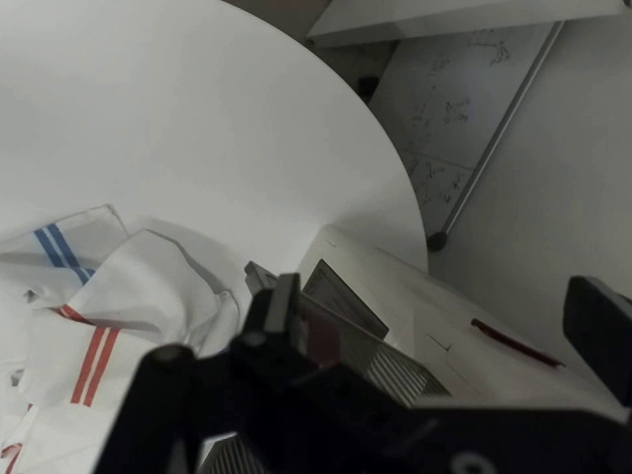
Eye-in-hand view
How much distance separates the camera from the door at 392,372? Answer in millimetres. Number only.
423
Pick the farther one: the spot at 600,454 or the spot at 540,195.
spot at 540,195
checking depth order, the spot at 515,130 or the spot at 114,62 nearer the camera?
spot at 114,62
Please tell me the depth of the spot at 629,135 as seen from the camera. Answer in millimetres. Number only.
725
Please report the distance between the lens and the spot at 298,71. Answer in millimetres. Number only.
636
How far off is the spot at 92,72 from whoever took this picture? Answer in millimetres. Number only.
567
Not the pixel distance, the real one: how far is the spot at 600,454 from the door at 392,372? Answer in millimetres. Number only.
351
